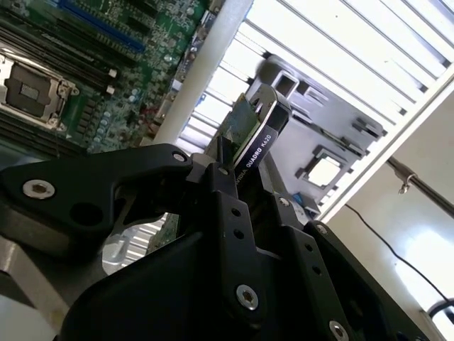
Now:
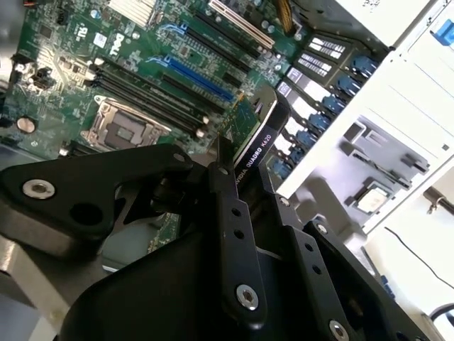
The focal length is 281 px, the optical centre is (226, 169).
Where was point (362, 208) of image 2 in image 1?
[313, 181]
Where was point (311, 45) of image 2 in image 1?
out of view
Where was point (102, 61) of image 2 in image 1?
out of view
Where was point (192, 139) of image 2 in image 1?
[104, 97]
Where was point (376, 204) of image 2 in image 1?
[329, 177]
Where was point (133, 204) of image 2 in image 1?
on the gripper
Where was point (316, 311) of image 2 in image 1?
on the gripper
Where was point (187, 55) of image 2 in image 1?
out of view
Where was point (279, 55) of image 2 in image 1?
out of view
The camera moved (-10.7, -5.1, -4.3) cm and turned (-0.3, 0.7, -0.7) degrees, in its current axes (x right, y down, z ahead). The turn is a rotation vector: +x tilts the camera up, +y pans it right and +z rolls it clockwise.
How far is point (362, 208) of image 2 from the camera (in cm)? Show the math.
Match in image 1: (313, 181)
Lens distortion: small
Corrected for the turn = (313, 181) rotated by (0.3, -0.7, 0.7) degrees = (309, 181)
Disparity in x = 309 - 362 = -53 px
Pixels from centre = 309 - 226 = 83 px
Depth = (focal length × move right - pixels from centre × move ahead) / disparity = (281 × (-10.7) - 83 × (-4.3)) / (-53) = (-3006.7 - (-356.9)) / (-53) = -2649.8 / (-53) = 50.0 cm
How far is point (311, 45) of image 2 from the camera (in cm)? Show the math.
Match in image 1: out of view, so can't triangulate
Depth by eye ≈ 32.9 cm
